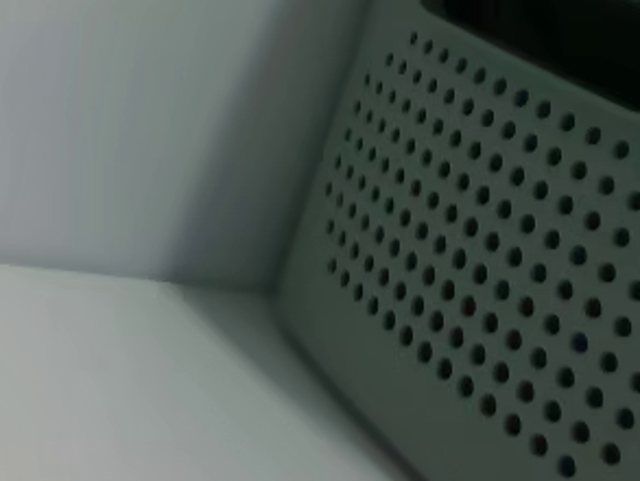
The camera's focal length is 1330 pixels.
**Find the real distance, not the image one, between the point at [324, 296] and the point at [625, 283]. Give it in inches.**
It comes to 5.4 inches.

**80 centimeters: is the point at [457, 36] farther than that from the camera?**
no

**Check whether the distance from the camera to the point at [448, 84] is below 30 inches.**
yes

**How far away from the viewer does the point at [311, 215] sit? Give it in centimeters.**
About 48.1 centimeters from the camera.

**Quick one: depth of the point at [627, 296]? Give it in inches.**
About 13.8 inches.

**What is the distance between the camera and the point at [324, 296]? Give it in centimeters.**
About 46.3 centimeters from the camera.

